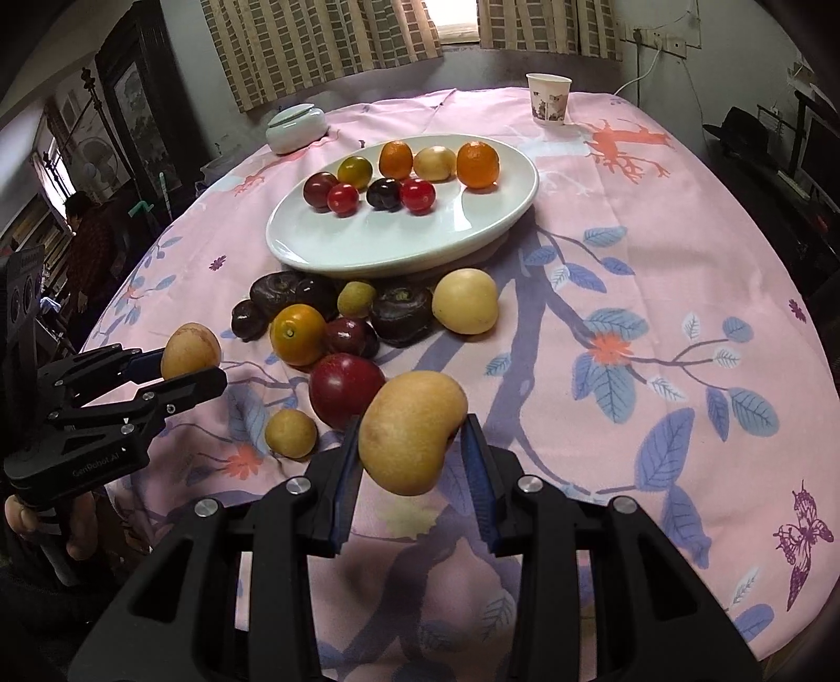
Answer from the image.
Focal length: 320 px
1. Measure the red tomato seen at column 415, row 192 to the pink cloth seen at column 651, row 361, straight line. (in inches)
I get 8.7 in.
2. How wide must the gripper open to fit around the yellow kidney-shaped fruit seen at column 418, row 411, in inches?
Just about 1.1 in.
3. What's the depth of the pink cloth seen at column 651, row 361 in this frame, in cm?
14.6 cm.
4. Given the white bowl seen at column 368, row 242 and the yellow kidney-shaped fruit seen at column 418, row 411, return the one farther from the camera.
Looks like the white bowl.
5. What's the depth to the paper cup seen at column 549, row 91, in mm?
I'd say 338 mm.
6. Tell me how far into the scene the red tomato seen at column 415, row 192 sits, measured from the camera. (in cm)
It's 25.4 cm away.
